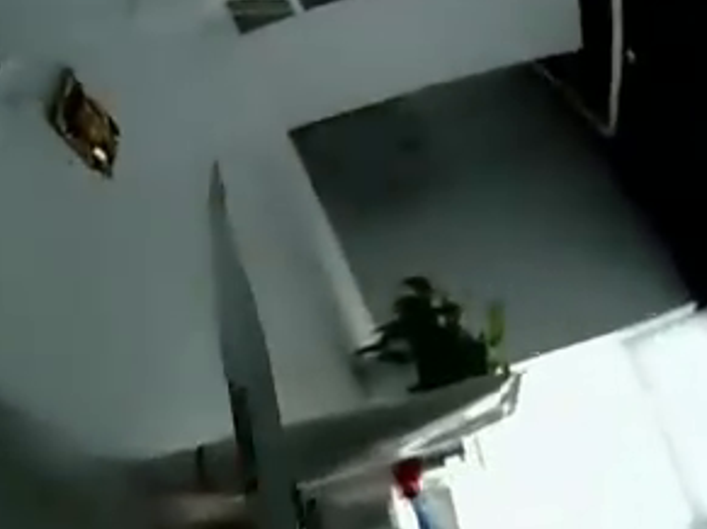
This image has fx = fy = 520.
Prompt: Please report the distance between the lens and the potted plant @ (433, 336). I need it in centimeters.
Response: 108.0 cm

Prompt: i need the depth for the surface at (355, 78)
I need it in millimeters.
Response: 3013 mm

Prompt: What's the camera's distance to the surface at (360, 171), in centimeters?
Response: 357.5 cm

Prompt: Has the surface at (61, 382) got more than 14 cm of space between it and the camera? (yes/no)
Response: yes

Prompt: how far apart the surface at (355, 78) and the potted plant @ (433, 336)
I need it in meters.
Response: 2.324 m

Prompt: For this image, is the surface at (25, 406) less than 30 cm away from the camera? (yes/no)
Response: yes

